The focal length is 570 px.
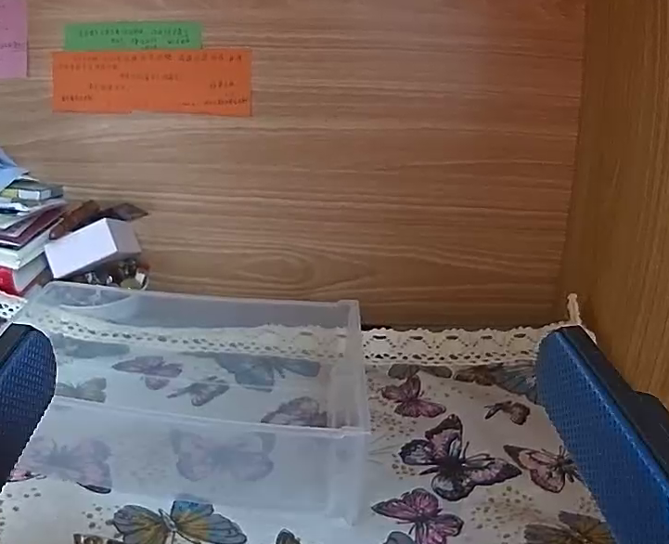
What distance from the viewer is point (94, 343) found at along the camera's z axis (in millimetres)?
482

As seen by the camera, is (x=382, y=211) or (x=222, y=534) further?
(x=382, y=211)

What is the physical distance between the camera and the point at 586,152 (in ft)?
1.594

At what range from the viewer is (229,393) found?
44.7 centimetres

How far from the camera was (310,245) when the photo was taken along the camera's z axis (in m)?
0.561

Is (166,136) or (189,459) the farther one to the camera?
(166,136)

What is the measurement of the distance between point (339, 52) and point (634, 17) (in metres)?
0.262

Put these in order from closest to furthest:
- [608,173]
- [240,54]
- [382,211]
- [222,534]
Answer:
[222,534] < [608,173] < [240,54] < [382,211]

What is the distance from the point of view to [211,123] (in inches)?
20.36

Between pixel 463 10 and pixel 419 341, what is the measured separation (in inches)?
11.80

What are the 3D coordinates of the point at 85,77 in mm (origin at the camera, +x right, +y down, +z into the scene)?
(-244, -185, 499)

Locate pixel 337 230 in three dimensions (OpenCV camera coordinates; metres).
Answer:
(0.003, -0.040, 0.555)

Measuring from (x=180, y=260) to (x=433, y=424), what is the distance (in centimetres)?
30.2

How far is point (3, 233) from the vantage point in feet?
1.476

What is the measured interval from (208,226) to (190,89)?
0.136 metres

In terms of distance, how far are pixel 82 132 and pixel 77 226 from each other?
0.106m

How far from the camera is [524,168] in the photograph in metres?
0.523

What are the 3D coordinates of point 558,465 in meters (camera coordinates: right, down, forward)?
(0.157, 0.142, 0.369)

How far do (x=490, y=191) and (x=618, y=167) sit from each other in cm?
14.0

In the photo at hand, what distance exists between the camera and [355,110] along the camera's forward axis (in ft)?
1.673

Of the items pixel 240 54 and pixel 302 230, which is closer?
pixel 240 54

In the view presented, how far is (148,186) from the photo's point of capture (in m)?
0.542

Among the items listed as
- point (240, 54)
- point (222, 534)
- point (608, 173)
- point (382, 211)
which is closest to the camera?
point (222, 534)
